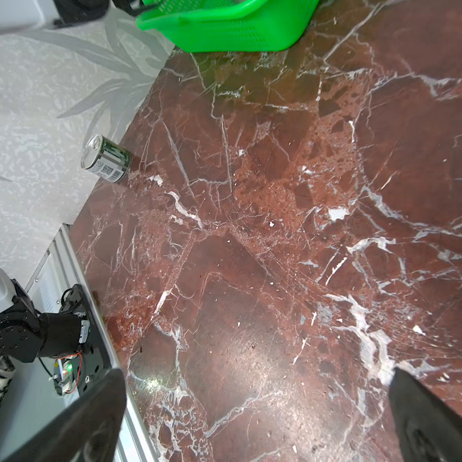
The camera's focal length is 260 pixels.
**Along the gripper's pointing direction, how far is the fingertip plane from the green basket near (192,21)?
[1] 395mm [2] 198mm**
[1] 395mm

**Which way in the onboard image, up or down, gets the tool pointing at the green basket?
[1] up [2] down**
[1] up

**does the gripper need to shift right to line up with the green basket
[1] No [2] Yes**
[1] No

